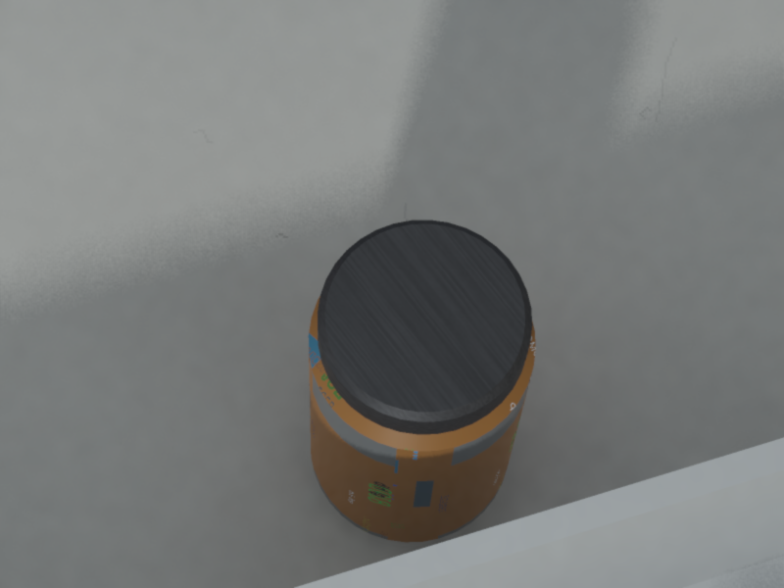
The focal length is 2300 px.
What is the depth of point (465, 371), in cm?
59.3
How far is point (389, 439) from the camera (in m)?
0.60
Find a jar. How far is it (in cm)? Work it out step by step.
Pixel: (417, 378)
Edges: (310, 380), (529, 380)
Size in pixels = 529 - 310 = 219 px
Actual size: about 5.9 cm
Distance from the camera = focal length * actual size / size in pixels = 2300 * 5.9 / 219 = 62.0 cm
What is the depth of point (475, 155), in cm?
74.7
